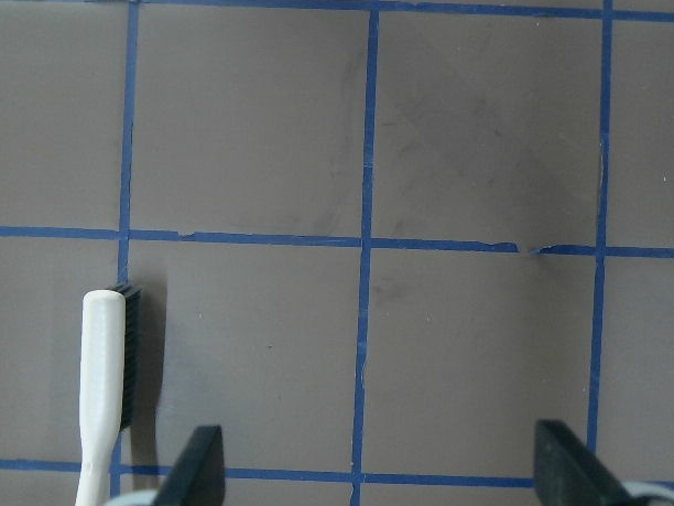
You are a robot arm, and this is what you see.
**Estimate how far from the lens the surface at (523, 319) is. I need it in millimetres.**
It's 513 millimetres away.

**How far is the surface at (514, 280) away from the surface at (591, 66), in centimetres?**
Best guess: 22.9 centimetres.

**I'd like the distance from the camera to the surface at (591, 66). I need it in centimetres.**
About 50.5 centimetres.

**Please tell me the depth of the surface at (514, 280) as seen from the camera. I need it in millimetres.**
It's 512 millimetres away.

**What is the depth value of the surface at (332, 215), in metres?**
Looks like 0.513 metres.

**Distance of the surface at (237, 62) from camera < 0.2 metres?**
No

